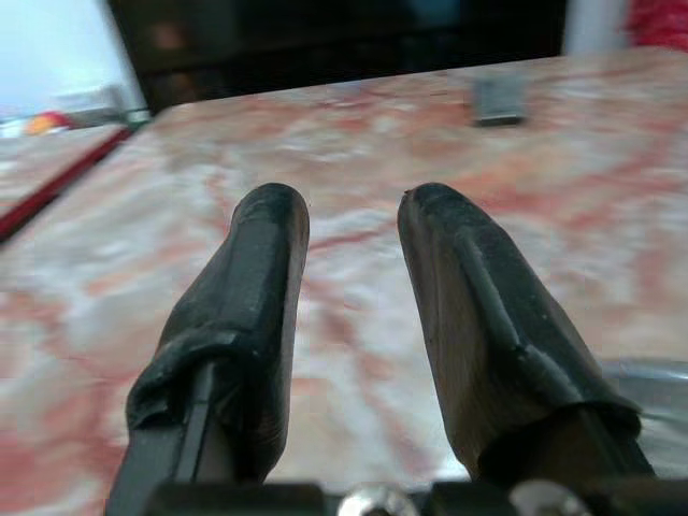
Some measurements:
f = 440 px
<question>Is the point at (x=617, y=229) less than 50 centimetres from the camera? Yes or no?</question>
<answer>Yes</answer>
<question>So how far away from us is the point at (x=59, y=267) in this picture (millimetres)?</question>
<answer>About 382 millimetres</answer>
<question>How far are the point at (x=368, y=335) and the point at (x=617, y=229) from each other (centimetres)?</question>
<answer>About 20.7 centimetres</answer>
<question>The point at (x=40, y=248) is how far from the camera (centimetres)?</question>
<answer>About 41.7 centimetres</answer>
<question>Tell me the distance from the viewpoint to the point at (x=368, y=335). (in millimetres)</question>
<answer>About 264 millimetres</answer>
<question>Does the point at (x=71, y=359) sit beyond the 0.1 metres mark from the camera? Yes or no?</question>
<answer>Yes</answer>
